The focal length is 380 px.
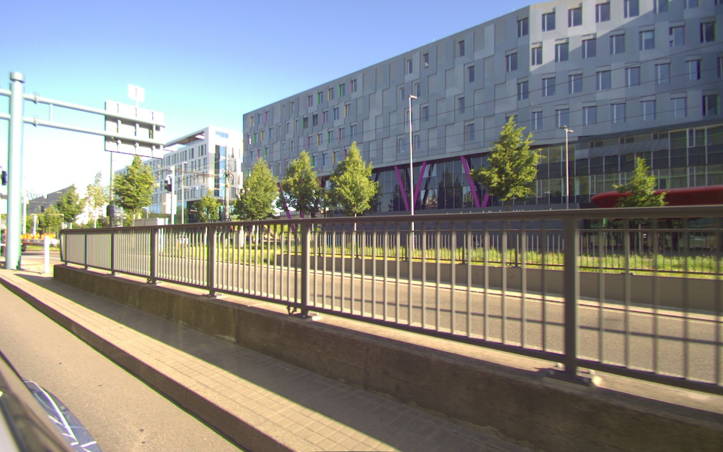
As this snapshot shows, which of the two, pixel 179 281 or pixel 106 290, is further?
pixel 179 281

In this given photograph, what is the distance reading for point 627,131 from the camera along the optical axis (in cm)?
3909

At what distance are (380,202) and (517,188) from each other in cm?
2860

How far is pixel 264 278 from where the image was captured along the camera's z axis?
508 inches

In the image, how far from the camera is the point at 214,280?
1253cm

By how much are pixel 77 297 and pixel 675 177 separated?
170 feet

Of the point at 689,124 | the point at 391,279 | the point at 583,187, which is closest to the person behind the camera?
the point at 391,279

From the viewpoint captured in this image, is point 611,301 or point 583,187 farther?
point 583,187

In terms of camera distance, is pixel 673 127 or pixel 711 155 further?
pixel 673 127

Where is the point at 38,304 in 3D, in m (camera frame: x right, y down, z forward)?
(-6.19, 1.52, 7.32)

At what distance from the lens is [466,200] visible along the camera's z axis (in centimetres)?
5058

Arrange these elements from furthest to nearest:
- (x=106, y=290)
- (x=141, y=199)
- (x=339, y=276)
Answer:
1. (x=141, y=199)
2. (x=339, y=276)
3. (x=106, y=290)

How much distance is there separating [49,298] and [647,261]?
20274mm

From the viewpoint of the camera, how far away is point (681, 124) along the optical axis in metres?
36.2

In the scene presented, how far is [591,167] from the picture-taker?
40.6 m

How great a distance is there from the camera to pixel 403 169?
5731 centimetres

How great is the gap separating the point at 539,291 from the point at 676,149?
3772 cm

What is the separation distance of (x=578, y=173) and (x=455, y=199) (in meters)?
15.1

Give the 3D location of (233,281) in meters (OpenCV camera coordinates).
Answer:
(-3.97, 1.80, 12.22)

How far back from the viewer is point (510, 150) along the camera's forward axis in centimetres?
3569

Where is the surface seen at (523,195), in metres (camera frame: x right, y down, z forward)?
(15.22, -2.54, 33.99)

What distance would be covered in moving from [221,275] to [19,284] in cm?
544

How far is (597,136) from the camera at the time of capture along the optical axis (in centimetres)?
4092
